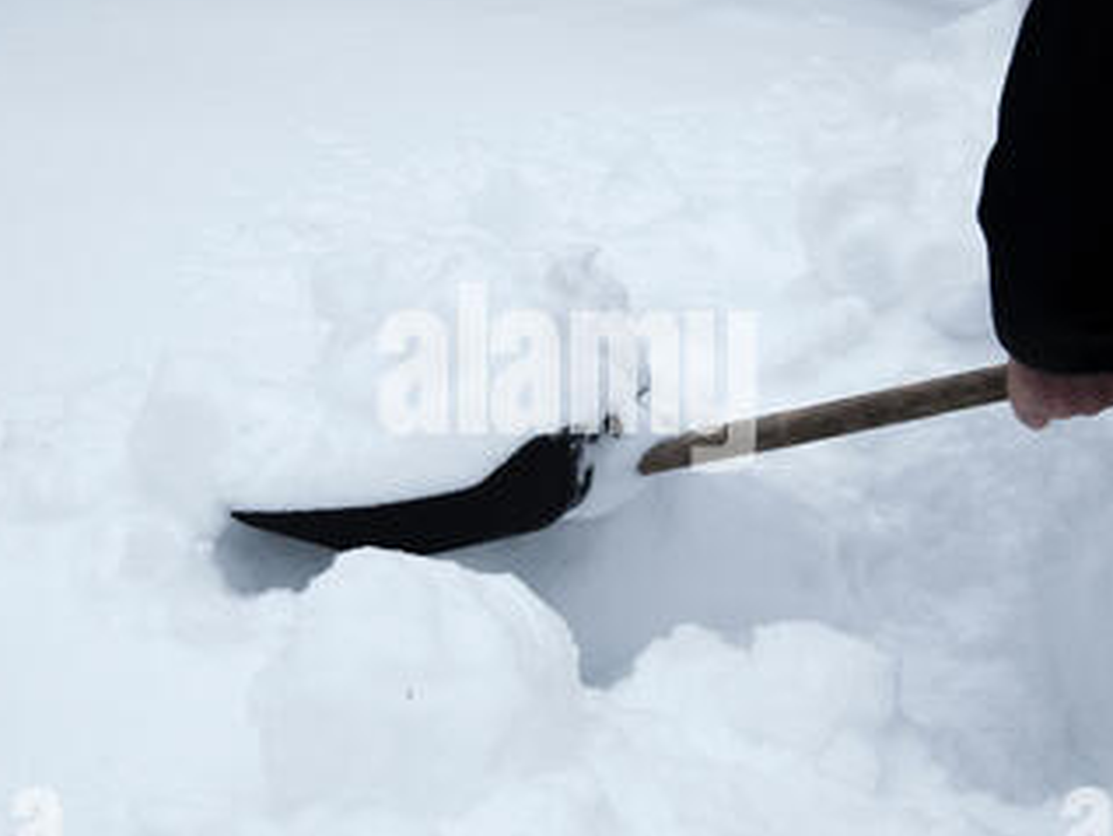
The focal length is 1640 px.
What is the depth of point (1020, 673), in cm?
146.7
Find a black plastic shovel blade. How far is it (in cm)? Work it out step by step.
Pixel: (453, 512)
Endpoints: (236, 519), (589, 477)
Size in pixels = sqrt((589 - 236)^2 + (519 - 477)^2) = 355 px
Real size: about 30.0 cm
Distance from the camera = focal length * real size / size in pixels = 1640 * 30.0 / 355 = 138.6 cm
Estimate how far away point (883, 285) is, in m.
1.71
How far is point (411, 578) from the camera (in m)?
1.18
